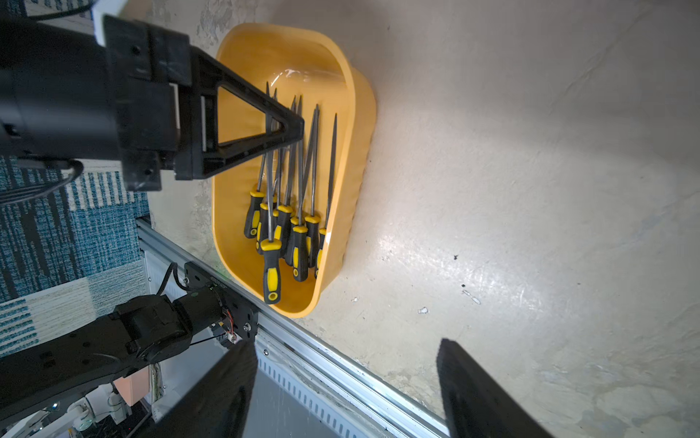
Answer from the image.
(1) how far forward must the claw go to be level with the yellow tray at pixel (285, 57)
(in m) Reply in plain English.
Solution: Roughly 0.240 metres ahead of the tips.
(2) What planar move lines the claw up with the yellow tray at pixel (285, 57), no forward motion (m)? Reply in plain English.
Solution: Shift it 0.067 metres left and 0.113 metres up.
